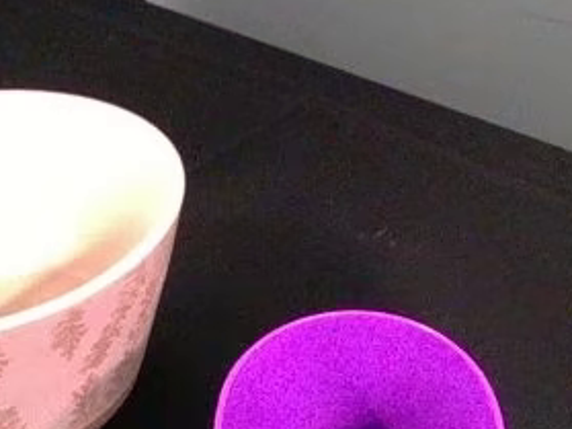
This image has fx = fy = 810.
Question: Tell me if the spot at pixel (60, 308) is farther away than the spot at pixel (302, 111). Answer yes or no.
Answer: No

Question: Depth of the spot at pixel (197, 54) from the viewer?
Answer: About 50.1 cm from the camera.

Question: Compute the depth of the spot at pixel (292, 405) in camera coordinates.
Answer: The spot at pixel (292, 405) sits about 16.7 cm away.

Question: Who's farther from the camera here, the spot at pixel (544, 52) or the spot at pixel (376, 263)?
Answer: It's the spot at pixel (544, 52).

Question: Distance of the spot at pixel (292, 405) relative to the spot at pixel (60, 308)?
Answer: Roughly 6.9 cm.

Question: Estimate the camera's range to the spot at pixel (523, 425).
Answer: 27.6 cm from the camera.

